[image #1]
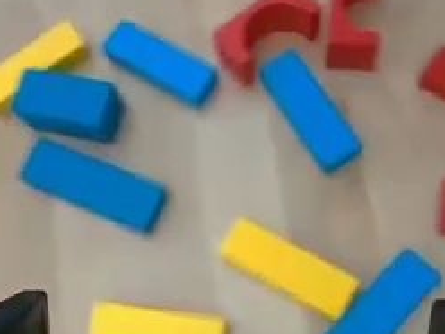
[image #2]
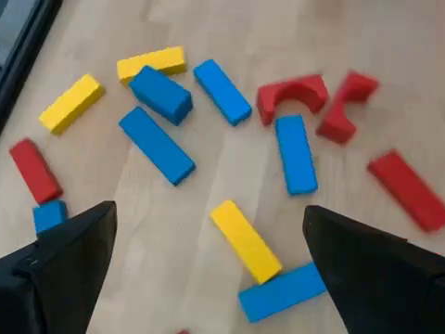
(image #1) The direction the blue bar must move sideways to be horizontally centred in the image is left.
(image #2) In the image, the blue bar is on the left.
